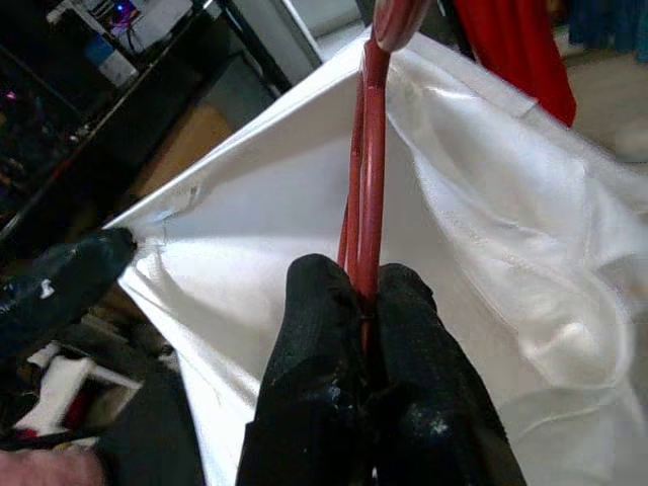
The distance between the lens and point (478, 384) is 6 centimetres.
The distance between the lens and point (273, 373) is 6 centimetres.
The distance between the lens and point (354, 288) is 8 centimetres.
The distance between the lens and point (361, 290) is 8 centimetres.
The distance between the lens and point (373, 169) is 8 centimetres.
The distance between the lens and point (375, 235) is 8 centimetres.
